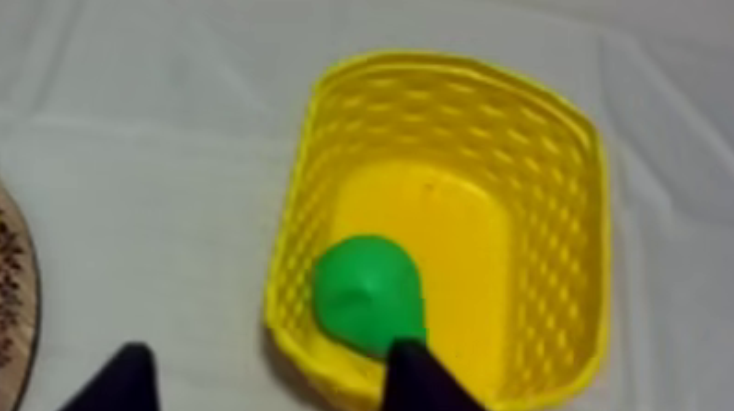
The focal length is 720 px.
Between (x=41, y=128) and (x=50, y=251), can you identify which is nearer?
(x=50, y=251)

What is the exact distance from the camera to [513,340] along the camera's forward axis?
44.0 cm

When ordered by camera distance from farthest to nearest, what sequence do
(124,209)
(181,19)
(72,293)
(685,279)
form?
(181,19), (685,279), (124,209), (72,293)

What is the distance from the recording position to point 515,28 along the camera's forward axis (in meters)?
0.592

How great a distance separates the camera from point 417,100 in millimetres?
446

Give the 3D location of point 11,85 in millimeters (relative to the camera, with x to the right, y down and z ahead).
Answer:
(-266, -91, 487)

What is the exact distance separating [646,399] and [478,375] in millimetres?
123

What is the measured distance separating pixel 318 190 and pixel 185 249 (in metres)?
0.094

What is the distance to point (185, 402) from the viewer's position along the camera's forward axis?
0.399 m

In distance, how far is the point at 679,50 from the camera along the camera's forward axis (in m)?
0.616

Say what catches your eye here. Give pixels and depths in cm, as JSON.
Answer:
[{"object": "yellow basket", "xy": [452, 80], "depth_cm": 43.3}, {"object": "green pear", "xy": [364, 293], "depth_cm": 38.7}]

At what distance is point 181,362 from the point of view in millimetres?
412

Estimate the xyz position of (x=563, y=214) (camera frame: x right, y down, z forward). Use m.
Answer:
(0.123, 0.006, 0.438)

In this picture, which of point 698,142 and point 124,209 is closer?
point 124,209

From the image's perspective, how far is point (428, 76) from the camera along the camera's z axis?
42.8 centimetres

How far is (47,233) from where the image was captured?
0.437 m

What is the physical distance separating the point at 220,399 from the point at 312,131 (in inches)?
6.48

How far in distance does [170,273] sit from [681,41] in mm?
497
